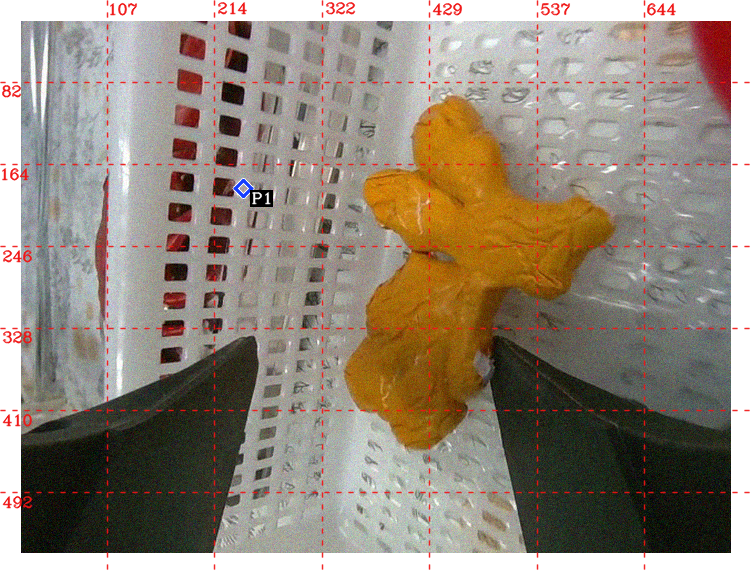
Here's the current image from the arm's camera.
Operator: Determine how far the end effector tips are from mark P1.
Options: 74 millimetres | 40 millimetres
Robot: 74 millimetres
